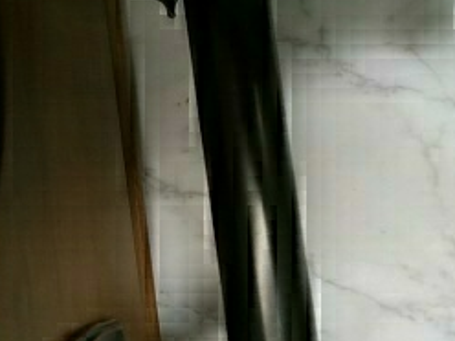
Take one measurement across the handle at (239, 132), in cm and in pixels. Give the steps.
Actual size ≈ 2.0 cm
Opposite edges: (203, 137), (285, 126)
Size in the image = √((285 − 203)² + (137 − 126)²) = 83 px
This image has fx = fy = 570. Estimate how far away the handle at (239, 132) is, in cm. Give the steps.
Depth = focal length × actual size ÷ size in the image = 570 × 2.0 ÷ 83 = 13.7 cm
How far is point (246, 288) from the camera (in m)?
0.130
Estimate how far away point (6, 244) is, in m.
0.117
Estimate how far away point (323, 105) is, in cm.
21.1
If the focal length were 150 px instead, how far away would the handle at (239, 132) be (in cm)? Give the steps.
Depth = focal length × actual size ÷ size in the image = 150 × 2.0 ÷ 83 = 3.6 cm
